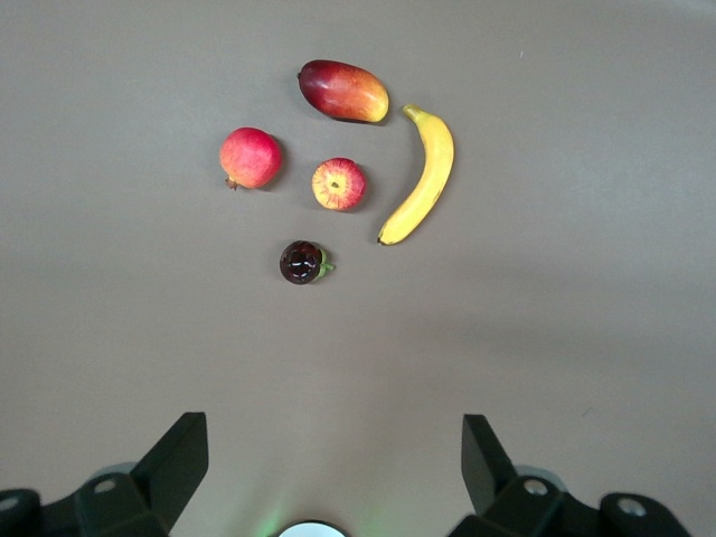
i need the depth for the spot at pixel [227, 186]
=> Looks like 634 millimetres.
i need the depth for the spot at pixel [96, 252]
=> Looks like 667 millimetres.
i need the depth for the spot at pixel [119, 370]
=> Looks like 703 millimetres.
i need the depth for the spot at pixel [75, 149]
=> Looks like 639 millimetres.
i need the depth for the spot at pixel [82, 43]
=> Looks like 610 millimetres.
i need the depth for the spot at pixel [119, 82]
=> Looks like 617 millimetres.
